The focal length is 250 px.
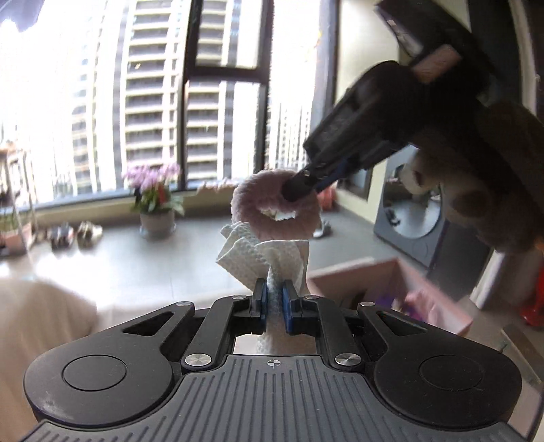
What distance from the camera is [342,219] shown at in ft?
7.297

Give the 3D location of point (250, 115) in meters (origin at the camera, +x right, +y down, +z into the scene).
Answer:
(-0.203, -0.949, 2.122)

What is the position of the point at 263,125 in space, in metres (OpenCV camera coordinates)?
(-0.084, -0.859, 2.148)

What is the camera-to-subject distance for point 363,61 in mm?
1790

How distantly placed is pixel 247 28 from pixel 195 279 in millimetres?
2079

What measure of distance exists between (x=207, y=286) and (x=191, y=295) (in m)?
0.111

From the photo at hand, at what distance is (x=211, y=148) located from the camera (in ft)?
6.968

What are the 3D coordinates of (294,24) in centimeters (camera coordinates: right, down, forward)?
(20.5, -189.0, 188.2)

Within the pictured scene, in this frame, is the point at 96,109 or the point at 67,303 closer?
the point at 67,303

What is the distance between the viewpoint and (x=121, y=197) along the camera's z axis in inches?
72.24

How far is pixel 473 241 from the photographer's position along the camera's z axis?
1.162 metres

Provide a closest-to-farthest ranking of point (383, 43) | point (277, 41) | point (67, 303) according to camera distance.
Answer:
1. point (67, 303)
2. point (383, 43)
3. point (277, 41)

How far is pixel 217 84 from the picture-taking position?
190.6cm

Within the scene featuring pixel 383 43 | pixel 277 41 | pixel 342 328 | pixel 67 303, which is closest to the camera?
pixel 342 328

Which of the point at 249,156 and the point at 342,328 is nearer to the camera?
the point at 342,328

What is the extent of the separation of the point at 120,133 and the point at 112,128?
3.47 inches

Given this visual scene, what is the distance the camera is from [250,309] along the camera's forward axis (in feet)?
0.344

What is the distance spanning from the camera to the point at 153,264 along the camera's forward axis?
4.634ft

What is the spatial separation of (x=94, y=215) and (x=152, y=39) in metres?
1.541

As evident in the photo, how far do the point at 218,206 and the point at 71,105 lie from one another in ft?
5.405

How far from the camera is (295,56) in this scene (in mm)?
2039

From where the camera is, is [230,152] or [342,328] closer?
[342,328]

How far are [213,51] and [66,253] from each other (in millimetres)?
1973
